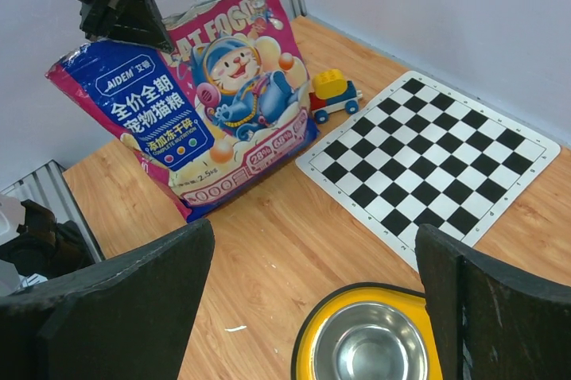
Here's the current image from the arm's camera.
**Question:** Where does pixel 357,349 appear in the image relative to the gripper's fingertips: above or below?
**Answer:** below

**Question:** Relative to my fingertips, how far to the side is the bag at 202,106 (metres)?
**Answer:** 0.172 m left

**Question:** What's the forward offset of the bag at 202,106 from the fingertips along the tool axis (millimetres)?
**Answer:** 316 mm

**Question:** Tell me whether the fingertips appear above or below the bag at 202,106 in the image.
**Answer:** below

